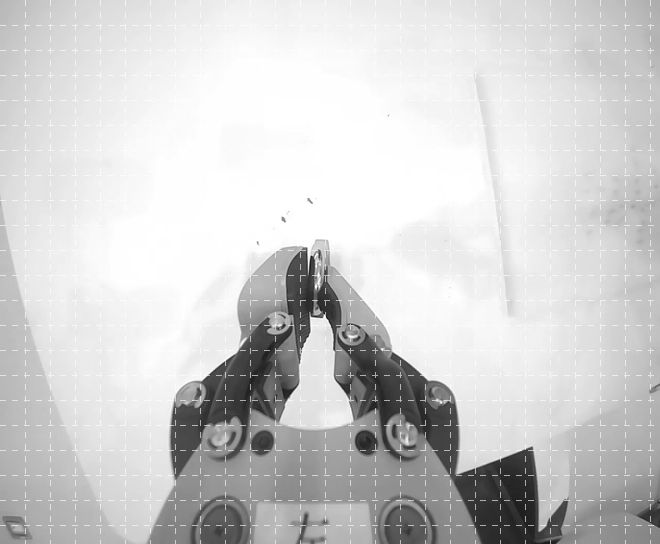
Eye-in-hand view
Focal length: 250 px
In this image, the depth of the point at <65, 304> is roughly 174 mm.
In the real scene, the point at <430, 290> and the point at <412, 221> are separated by 58 mm, point to point.
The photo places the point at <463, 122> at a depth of 189 mm.
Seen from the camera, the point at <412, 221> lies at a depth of 192 mm.
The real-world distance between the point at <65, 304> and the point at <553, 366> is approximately 410 mm.
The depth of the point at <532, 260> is 200 mm.
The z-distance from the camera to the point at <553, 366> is 212 mm.
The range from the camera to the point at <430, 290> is 197 mm.
